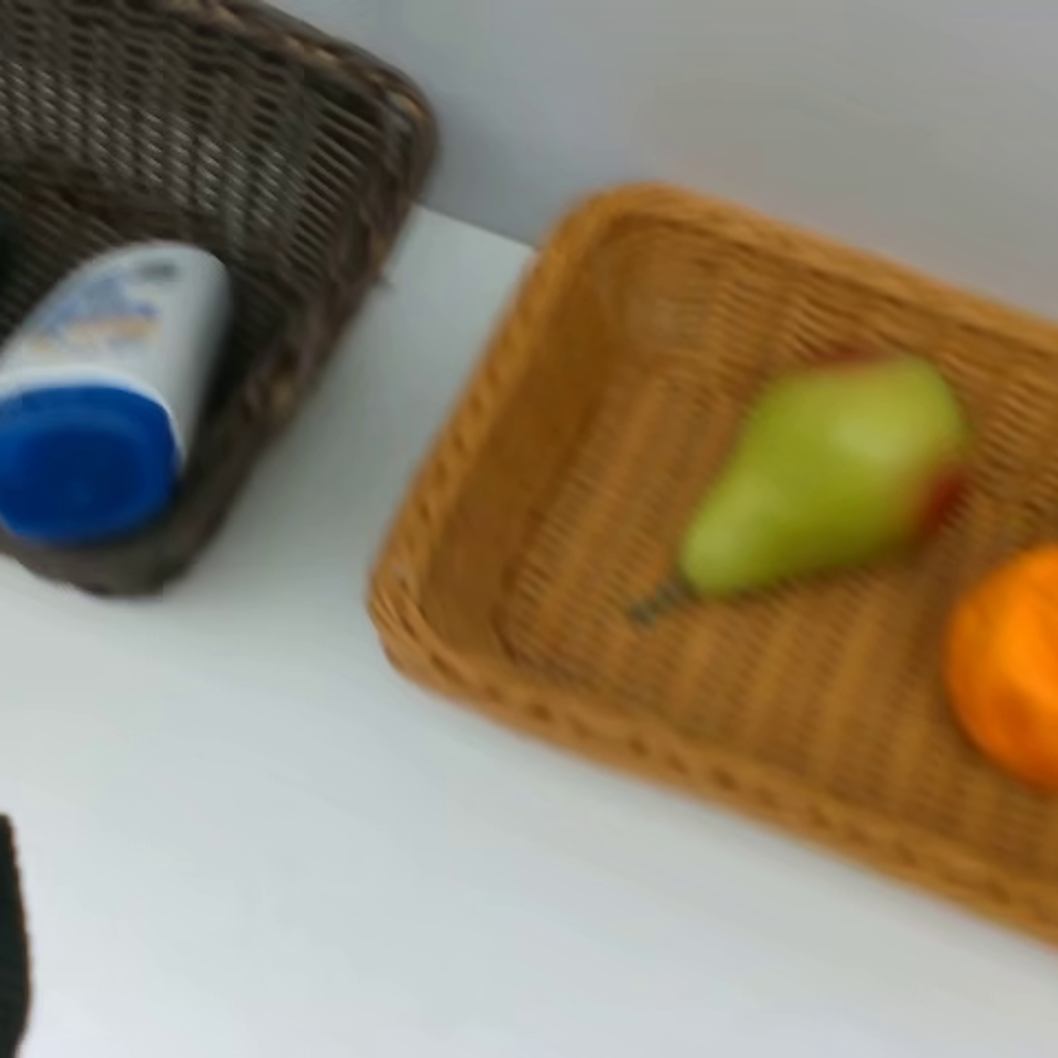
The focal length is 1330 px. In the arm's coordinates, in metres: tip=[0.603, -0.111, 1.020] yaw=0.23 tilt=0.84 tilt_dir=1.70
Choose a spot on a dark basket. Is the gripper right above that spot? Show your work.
Dark basket: at (342, 179)
Where the gripper would land: below the picture
Gap right in the picture ≈ -0.034 m
Gap up in the picture ≈ 0.265 m
Picture right, in the arm's axes = (cos(yaw), sin(yaw)) = (cos(0.23), sin(0.23)) = (0.974, 0.228)
Picture up, in the arm's axes = (-sin(yaw), cos(yaw)) = (-0.228, 0.974)
Move = gap right * picture right + gap up * picture up = -0.034 * (0.974, 0.228) + 0.265 * (-0.228, 0.974) = (-0.094, 0.250) m
Target = tip + move = (0.603, -0.111) + (-0.094, 0.250) = (0.509, 0.139) m
Distance to move = sqrt((-0.094)^2 + 0.250^2) = 0.267 m
Lined up (within 0.02 m)? 0.267 >= 0.02, so no
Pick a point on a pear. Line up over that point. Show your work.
Pear: at (825, 472)
Where the gripper would land: below the picture
Gap right in the picture ≈ 0.113 m
Gap up in the picture ≈ 0.161 m
Picture right, in the arm's axes = (cos(yaw), sin(yaw)) = (cos(0.23), sin(0.23)) = (0.974, 0.228)
Picture up, in the arm's axes = (-sin(yaw), cos(yaw)) = (-0.228, 0.974)
Move = gap right * picture right + gap up * picture up = 0.113 * (0.974, 0.228) + 0.161 * (-0.228, 0.974) = (0.073, 0.183) m
Target = tip + move = (0.603, -0.111) + (0.073, 0.183) = (0.676, 0.072) m
Distance to move = sqrt(0.073^2 + 0.183^2) = 0.197 m
Lined up before the move (within 0.02 m)? 0.197 >= 0.02, so no
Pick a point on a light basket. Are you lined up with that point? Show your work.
Light basket: at (474, 488)
Where the gripper would land: below the picture
Gap right in the picture ≈ 0.010 m
Gap up in the picture ≈ 0.159 m
Picture right, in the arm's axes = (cos(yaw), sin(yaw)) = (cos(0.23), sin(0.23)) = (0.974, 0.228)
Picture up, in the arm's axes = (-sin(yaw), cos(yaw)) = (-0.228, 0.974)
Move = gap right * picture right + gap up * picture up = 0.010 * (0.974, 0.228) + 0.159 * (-0.228, 0.974) = (-0.027, 0.157) m
Target = tip + move = (0.603, -0.111) + (-0.027, 0.157) = (0.576, 0.046) m
Distance to move = sqrt((-0.027)^2 + 0.157^2) = 0.159 m
Lined up (within 0.02 m)? 0.159 >= 0.02, so no
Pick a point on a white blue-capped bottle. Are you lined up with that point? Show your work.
White blue-capped bottle: at (100, 395)
Where the gripper would land: below the picture
Gap right in the picture ≈ -0.089 m
Gap up in the picture ≈ 0.154 m
Picture right, in the arm's axes = (cos(yaw), sin(yaw)) = (cos(0.23), sin(0.23)) = (0.974, 0.228)
Picture up, in the arm's axes = (-sin(yaw), cos(yaw)) = (-0.228, 0.974)
Move = gap right * picture right + gap up * picture up = -0.089 * (0.974, 0.228) + 0.154 * (-0.228, 0.974) = (-0.122, 0.130) m
Target = tip + move = (0.603, -0.111) + (-0.122, 0.130) = (0.481, 0.019) m
Distance to move = sqrt((-0.122)^2 + 0.130^2) = 0.178 m
Lined up (within 0.02 m)? 0.178 >= 0.02, so no
